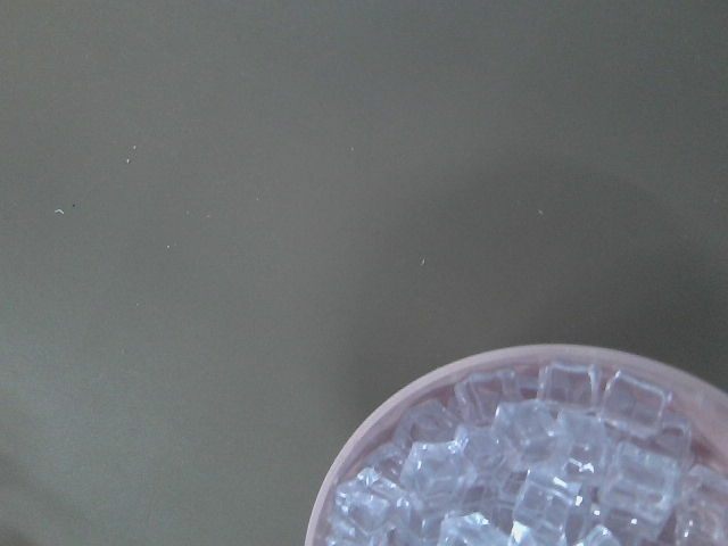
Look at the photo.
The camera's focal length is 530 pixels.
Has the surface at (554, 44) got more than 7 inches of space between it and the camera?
Yes.
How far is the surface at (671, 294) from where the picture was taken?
Approx. 271 millimetres.
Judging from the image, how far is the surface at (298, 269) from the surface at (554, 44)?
Approx. 189 millimetres.
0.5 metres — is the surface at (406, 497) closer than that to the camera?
Yes.
